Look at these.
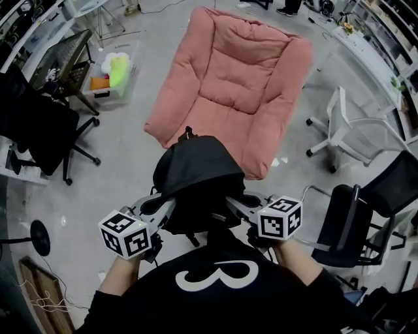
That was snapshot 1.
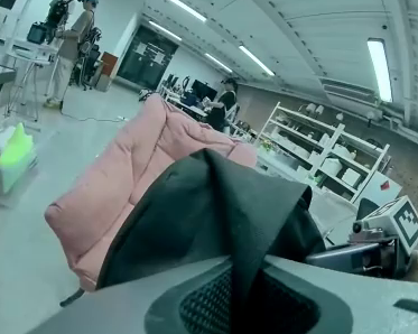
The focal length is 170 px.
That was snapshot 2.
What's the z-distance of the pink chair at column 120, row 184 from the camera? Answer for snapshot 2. It's 0.6 meters away.
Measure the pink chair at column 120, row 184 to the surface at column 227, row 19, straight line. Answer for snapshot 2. approx 4.5 meters
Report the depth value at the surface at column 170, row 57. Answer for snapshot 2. Depth: 5.7 meters.
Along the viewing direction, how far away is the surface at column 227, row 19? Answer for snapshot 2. It's roughly 3.3 meters from the lens.
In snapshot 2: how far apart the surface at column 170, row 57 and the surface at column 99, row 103 The distance is about 3.5 meters.
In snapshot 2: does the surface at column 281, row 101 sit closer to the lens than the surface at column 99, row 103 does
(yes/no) No
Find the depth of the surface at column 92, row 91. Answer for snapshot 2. The camera is 4.0 meters from the surface at column 92, row 91.
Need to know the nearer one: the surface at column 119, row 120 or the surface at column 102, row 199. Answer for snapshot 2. That would be the surface at column 102, row 199.
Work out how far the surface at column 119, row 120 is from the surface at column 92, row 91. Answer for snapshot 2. Around 1.9 meters, point to point.
